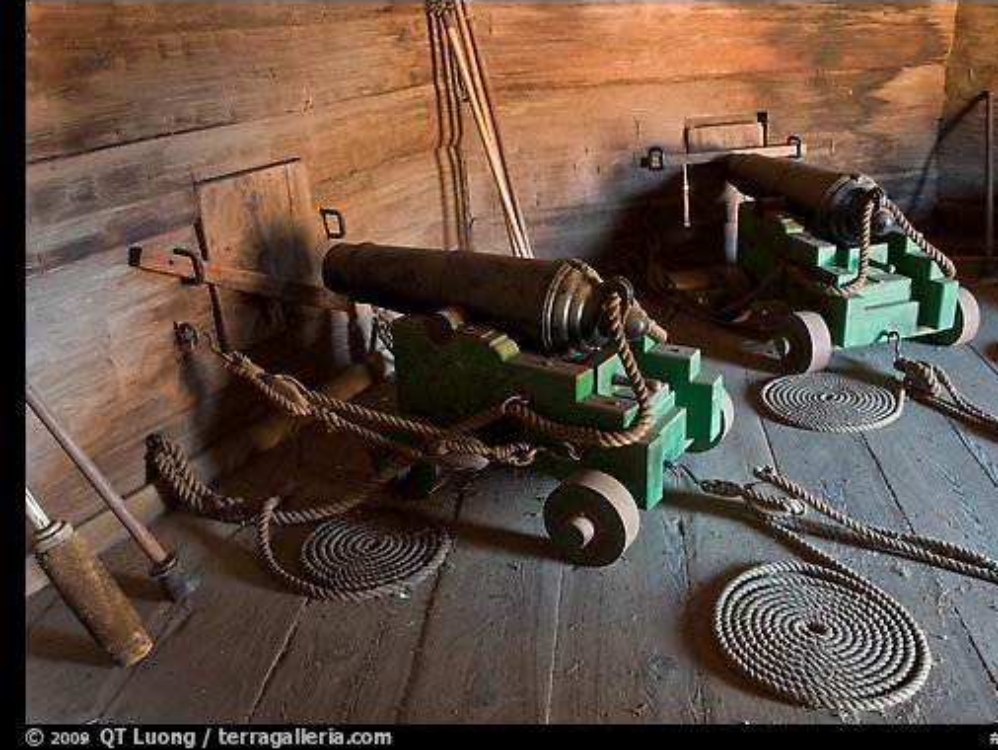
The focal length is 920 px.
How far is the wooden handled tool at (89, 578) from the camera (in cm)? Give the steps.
Edge pixels: (25, 494), (145, 657)
Actual span across the view ≈ 39.3 cm
Span in pixels = sqrt((145 - 25)^2 + (657 - 494)^2) = 202 px
Distance = focal length * actual span / span in pixels = 920 * 39.3 / 202 = 179.0 cm
